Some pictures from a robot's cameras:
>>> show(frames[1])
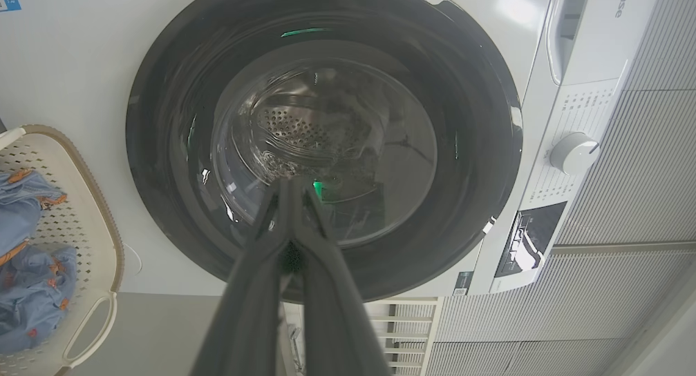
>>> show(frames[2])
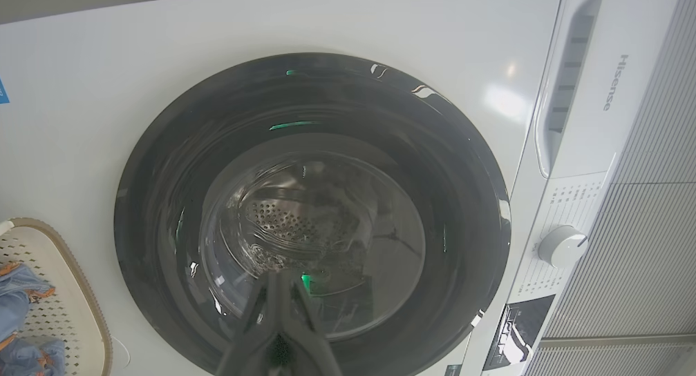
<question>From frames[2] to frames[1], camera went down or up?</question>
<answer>down</answer>
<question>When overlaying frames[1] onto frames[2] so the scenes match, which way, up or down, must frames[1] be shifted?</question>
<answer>down</answer>
